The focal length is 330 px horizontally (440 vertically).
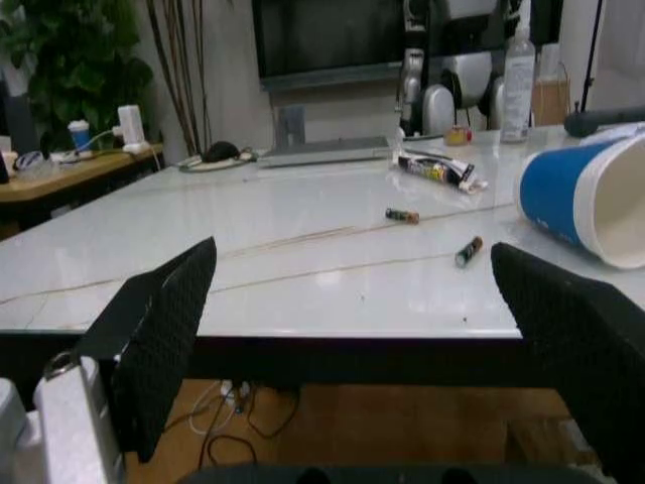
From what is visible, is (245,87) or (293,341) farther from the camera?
(245,87)

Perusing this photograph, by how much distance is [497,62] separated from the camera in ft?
3.304

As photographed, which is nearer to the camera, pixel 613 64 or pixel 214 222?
pixel 214 222

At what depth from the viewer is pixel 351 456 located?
1104 millimetres

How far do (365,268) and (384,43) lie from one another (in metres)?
2.204

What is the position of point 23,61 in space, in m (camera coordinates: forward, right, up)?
(2.171, -2.006, 0.912)

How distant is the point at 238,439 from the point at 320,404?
32.8 centimetres

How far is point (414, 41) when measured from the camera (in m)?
1.020

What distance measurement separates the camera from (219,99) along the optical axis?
263.8 centimetres

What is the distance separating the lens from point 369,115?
8.091 feet

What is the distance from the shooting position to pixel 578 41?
1979 mm

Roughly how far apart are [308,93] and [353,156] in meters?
1.920

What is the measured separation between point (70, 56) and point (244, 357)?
2705mm

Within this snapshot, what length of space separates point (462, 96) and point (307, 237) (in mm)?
815

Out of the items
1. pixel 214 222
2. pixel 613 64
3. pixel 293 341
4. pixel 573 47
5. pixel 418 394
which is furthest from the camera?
pixel 573 47

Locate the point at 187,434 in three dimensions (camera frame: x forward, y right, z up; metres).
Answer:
(1.230, -0.508, -0.548)

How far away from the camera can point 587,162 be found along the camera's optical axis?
0.924ft

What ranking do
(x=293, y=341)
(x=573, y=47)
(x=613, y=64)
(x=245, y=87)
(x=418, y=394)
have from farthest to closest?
(x=245, y=87), (x=573, y=47), (x=613, y=64), (x=418, y=394), (x=293, y=341)

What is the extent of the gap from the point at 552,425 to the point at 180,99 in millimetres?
2524

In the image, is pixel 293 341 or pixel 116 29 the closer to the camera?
pixel 293 341

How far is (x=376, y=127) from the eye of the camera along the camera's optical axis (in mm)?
2472

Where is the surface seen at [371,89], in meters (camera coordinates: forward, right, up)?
(2.415, 0.373, 0.849)

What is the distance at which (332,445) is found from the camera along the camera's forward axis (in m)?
1.153
